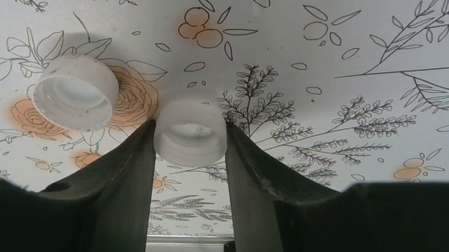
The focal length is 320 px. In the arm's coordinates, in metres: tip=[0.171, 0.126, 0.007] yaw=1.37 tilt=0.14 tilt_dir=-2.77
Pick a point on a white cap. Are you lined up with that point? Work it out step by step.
White cap: pixel (190, 125)
Going straight down, the gripper lands at: (189, 129)
Offset right in the image ≈ 0.001 m
Offset up in the image ≈ 0.009 m
Image right, in the arm's axes = (cos(yaw), sin(yaw)) = (cos(1.37), sin(1.37)) = (0.199, 0.980)
Image up, in the arm's axes = (-sin(yaw), cos(yaw)) = (-0.980, 0.199)
Move = offset right · image right + offset up · image up = 0.001 · (0.199, 0.980) + 0.009 · (-0.980, 0.199) = (-0.009, 0.003) m
Target = tip + move = (0.171, 0.126) + (-0.009, 0.003) = (0.162, 0.129) m
Distance to move = √((-0.009)² + 0.003²) = 0.009 m
Lined up (within 0.02 m)? 0.009 < 0.02, so yes
